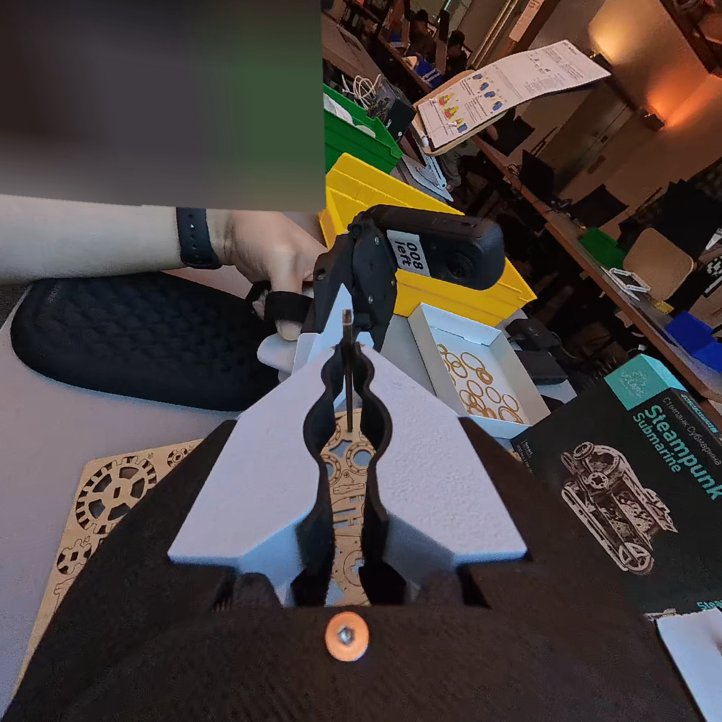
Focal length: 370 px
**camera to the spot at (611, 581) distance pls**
It's roughly 5.9 centimetres from the lens.

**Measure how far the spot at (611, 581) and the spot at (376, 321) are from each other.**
About 22.8 centimetres.

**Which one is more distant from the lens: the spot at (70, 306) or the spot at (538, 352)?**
I think the spot at (538, 352).

